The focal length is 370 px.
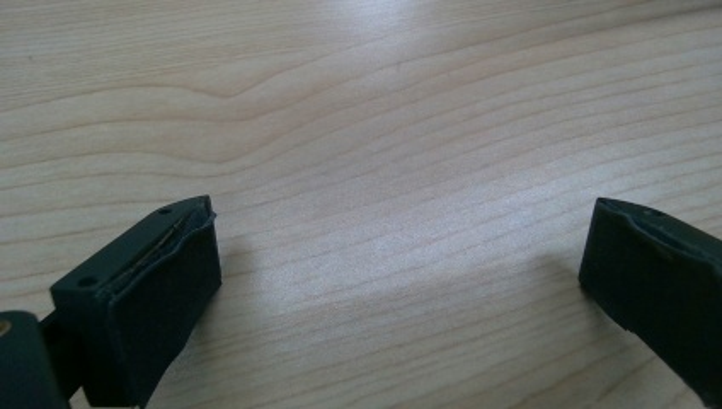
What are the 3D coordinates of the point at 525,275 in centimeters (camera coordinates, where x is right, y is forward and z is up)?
(4.4, 9.9, -1.9)

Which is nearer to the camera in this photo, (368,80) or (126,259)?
(126,259)

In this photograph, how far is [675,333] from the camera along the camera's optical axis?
62mm

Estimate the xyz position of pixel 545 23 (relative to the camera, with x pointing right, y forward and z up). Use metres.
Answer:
(0.069, 0.137, 0.068)

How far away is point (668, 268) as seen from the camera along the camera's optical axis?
0.06m

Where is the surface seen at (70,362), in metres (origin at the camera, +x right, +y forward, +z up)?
(-0.044, 0.055, -0.024)

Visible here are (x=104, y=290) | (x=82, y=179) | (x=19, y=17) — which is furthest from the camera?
(x=19, y=17)

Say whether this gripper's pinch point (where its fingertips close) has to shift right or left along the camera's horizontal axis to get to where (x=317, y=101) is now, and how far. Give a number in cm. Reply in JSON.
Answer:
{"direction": "left", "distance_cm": 2.4}

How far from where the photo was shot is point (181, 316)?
0.07 meters

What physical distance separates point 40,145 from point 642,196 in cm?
18.4

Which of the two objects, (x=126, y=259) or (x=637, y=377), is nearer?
(x=126, y=259)

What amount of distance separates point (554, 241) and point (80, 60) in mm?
165

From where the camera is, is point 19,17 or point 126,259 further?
point 19,17

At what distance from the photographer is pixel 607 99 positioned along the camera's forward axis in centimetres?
12.3

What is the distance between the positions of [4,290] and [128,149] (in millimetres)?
48

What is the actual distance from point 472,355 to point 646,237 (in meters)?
0.05

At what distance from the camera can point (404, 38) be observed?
133 millimetres

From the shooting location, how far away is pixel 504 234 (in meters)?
0.10

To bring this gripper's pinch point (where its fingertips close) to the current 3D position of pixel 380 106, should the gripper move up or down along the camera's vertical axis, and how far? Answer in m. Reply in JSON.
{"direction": "up", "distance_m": 0.034}

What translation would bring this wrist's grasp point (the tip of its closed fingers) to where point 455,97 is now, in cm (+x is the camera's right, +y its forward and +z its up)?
(2.1, 1.1, 3.7)

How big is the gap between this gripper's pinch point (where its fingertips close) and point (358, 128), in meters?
0.03

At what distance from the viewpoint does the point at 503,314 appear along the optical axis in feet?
0.31

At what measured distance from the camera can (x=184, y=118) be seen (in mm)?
118

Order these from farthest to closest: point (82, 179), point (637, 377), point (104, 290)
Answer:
point (82, 179) > point (637, 377) > point (104, 290)

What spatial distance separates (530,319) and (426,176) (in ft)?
0.16

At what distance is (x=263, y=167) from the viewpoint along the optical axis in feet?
0.36
